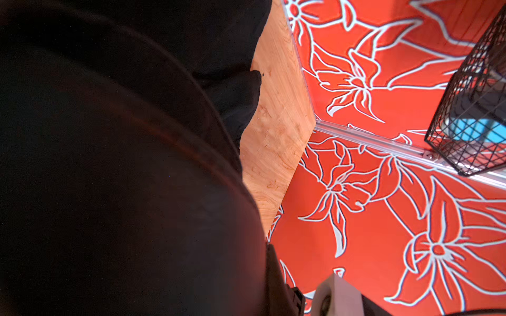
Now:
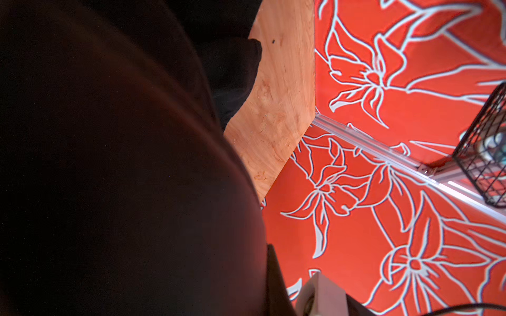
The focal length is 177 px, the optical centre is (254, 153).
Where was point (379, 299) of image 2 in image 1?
[407, 289]
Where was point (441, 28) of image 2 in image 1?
[397, 38]
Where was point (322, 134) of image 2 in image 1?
[326, 138]
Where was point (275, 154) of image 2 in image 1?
[283, 163]
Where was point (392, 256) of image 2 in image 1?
[413, 244]
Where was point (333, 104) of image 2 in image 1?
[330, 110]
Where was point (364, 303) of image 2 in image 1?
[392, 296]
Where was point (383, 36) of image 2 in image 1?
[355, 50]
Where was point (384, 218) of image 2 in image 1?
[399, 208]
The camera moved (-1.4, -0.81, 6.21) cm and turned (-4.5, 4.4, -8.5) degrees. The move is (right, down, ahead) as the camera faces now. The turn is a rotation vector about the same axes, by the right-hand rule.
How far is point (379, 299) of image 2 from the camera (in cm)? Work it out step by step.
In image 1: (407, 289)
Lens distortion: small, but non-square pixels can throw off triangulation
Depth ≈ 51.6 cm
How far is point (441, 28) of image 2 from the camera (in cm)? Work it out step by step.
In image 1: (397, 38)
Lens distortion: small, but non-square pixels can throw off triangulation
Depth ≈ 25.6 cm
